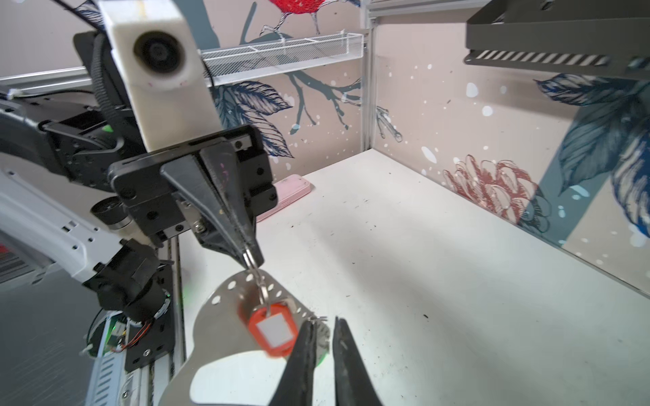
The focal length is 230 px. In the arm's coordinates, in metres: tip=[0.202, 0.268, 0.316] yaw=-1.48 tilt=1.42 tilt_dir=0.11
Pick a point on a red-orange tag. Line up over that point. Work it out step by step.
Red-orange tag: at (271, 330)
Going straight down, the gripper lands: below the picture
Gap right in the picture ≈ -0.031 m
Gap up in the picture ≈ 0.016 m
Picture right, in the arm's axes = (cos(yaw), sin(yaw)) = (cos(-1.48), sin(-1.48)) = (0.091, -0.996)
Picture up, in the arm's axes = (-sin(yaw), cos(yaw)) = (0.996, 0.091)
Move = gap right × picture right + gap up × picture up = -0.031 × (0.091, -0.996) + 0.016 × (0.996, 0.091) = (0.013, 0.032) m
Goal = tip + move = (0.202, 0.268) + (0.013, 0.032) = (0.215, 0.300) m
Distance to move = √(0.013² + 0.032²) = 0.035 m
Lined up to begin with (within 0.02 m)? 0.035 ≥ 0.02, so no
